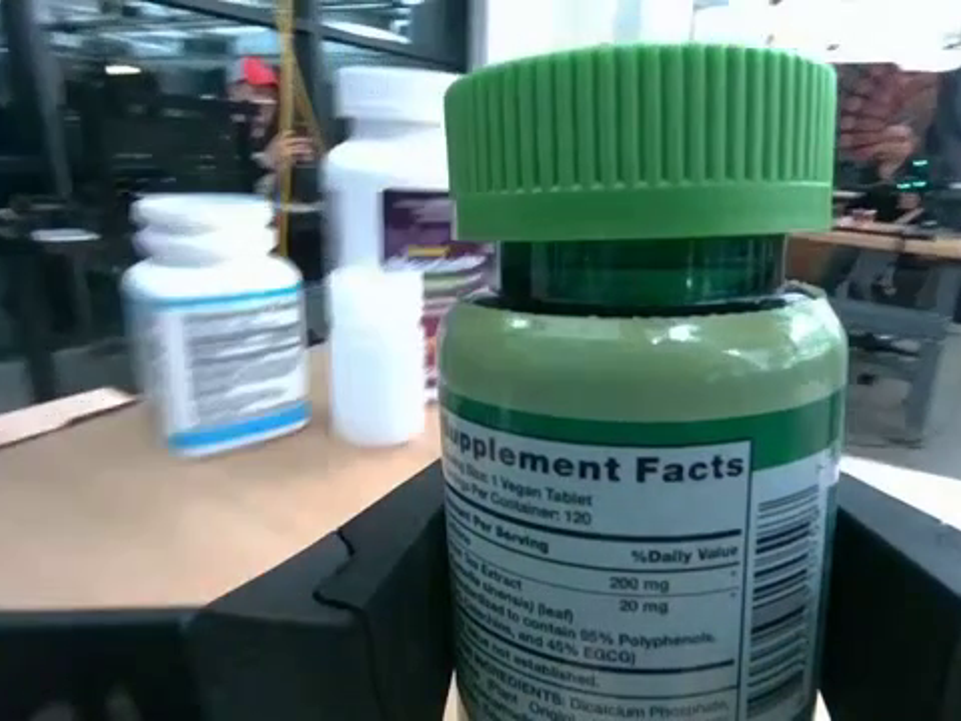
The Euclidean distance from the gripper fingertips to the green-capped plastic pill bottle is 2 inches.
